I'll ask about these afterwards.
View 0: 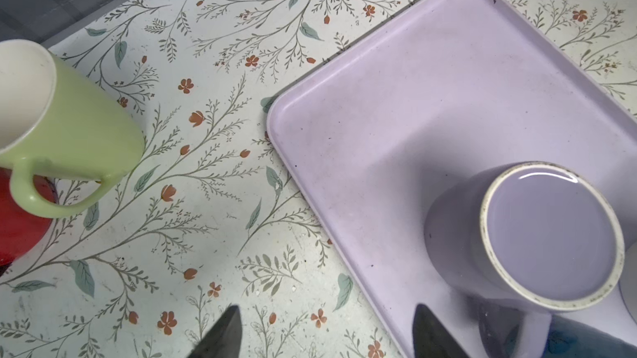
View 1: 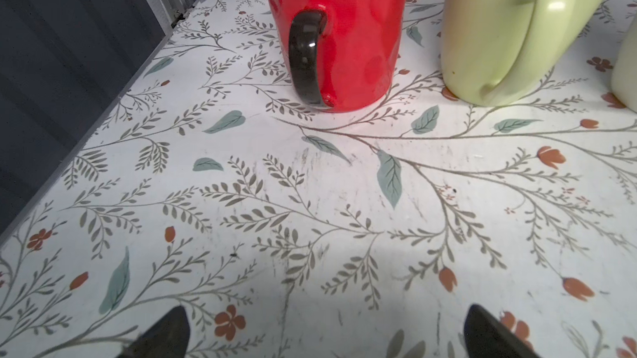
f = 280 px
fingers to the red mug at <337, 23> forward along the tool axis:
10 cm.
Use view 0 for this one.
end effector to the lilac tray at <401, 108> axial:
20 cm.
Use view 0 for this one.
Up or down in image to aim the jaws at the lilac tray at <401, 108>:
Up.
